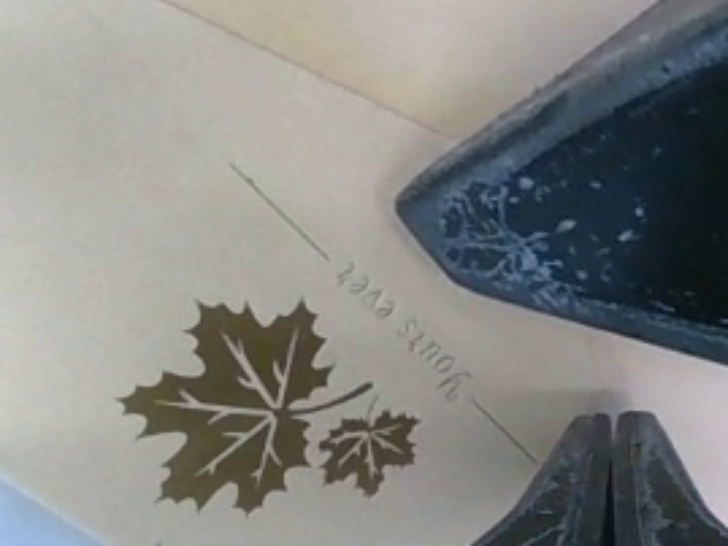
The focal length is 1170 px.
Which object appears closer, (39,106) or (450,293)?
(39,106)

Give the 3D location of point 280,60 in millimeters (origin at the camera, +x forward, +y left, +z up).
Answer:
(121, 8, 21)

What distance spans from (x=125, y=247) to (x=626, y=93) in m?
0.05

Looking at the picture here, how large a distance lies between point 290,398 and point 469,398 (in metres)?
0.02

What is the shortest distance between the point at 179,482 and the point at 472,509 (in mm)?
36

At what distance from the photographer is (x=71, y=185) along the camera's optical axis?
0.12 m

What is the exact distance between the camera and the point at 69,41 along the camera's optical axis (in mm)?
114

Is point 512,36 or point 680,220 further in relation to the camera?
point 512,36

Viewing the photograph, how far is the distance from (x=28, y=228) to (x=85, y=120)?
0.01 meters

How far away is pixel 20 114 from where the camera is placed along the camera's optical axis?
0.375 feet

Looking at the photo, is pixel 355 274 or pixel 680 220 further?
pixel 355 274

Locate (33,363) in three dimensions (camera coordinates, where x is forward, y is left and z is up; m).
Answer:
(0.121, 0.030, -0.009)

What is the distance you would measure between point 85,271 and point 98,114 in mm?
15

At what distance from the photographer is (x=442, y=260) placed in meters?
0.12

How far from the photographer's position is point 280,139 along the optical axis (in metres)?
0.12

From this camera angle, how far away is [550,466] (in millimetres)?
119

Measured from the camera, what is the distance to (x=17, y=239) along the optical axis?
118 millimetres

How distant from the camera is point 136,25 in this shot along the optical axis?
0.12 m

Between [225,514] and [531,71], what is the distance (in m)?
0.06

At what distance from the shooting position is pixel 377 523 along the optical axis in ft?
0.46

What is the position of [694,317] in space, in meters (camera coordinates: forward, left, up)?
(0.109, -0.031, -0.004)
